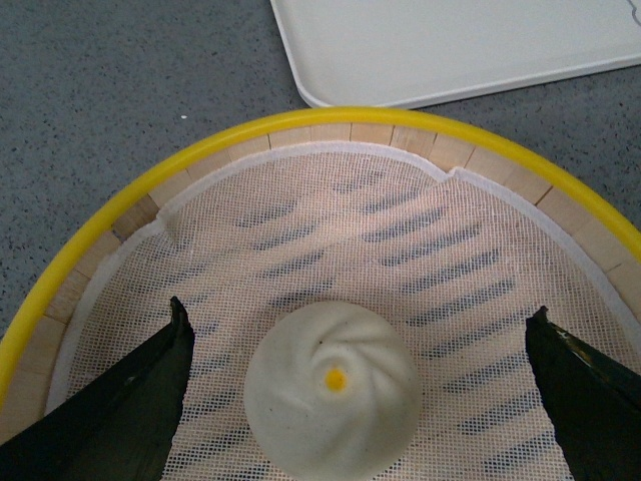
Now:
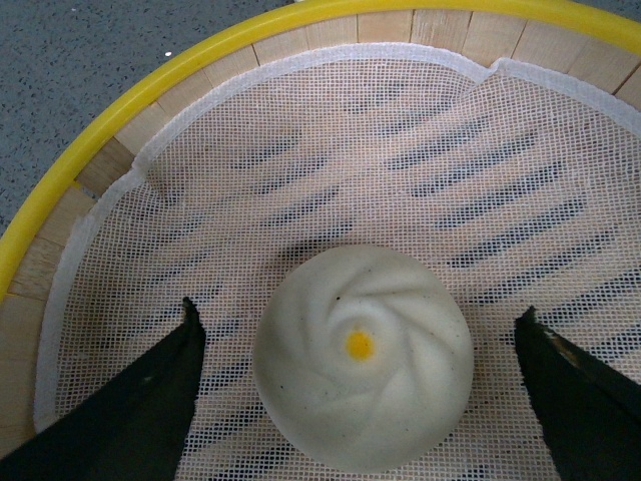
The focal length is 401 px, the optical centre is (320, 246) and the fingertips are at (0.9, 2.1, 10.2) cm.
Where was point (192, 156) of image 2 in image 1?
[205, 213]
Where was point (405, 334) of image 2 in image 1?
[370, 374]
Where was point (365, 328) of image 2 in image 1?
[340, 366]
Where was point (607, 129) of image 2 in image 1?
[531, 229]
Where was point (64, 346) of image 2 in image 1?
[75, 365]
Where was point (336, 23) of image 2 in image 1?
[334, 126]
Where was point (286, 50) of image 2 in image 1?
[293, 140]
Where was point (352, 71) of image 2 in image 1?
[342, 160]
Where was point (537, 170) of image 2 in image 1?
[480, 254]
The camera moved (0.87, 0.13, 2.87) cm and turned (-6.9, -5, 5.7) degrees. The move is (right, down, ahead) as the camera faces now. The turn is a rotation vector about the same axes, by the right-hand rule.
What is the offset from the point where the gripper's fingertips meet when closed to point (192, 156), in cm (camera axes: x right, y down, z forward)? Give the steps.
In image 1: (205, 213)
Lens distortion: small
With the camera's turn undone = (205, 213) rotated by (6.9, 5, -5.7) degrees = (235, 175)
Parallax in x = 235 - 192 = 43 px
Pixels from centre = 235 - 320 = -85 px
Depth = (focal length * move right - pixels from centre * move ahead) / parallax = (401 * 0.87 - (-85) * 2.87) / 43 = (348.87 - (-243.95)) / 43 = 592.82 / 43 = 13.8 cm
Right of the camera = (x - centre x) * depth / focal length = (192 - 320) * 13.8 / 401 = -4.4 cm
Down from the camera = (y - centre y) * depth / focal length = (156 - 246) * 13.8 / 401 = -3.1 cm
Offset = (right, down, depth) - fingertips = (-4.4, -3.1, 13.8) - (0.9, 2.1, 10.2) = (-5.3, -5.2, 3.6) cm
Would closing now pinch that exact spot? no
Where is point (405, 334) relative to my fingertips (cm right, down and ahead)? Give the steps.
In image 1: (370, 374)
Lens distortion: small
With the camera's turn undone = (370, 374) rotated by (6.9, 5, -5.7) degrees = (414, 317)
Parallax in y = 317 - 334 = -17 px
Pixels from centre = 317 - 246 = 71 px
Depth = (focal length * move down - pixels from centre * move ahead) / parallax = (401 * 0.13 - 71 * 2.87) / (-17) = (52.13 - 203.77) / (-17) = -151.64 / (-17) = 8.9 cm
Right of the camera = (x - centre x) * depth / focal length = (405 - 320) * 8.9 / 401 = 1.9 cm
Down from the camera = (y - centre y) * depth / focal length = (334 - 246) * 8.9 / 401 = 2.0 cm
Offset = (right, down, depth) - fingertips = (1.9, 2.0, 8.9) - (0.9, 2.1, 10.2) = (1.0, -0.1, -1.3) cm
Would closing now pinch that exact spot? yes
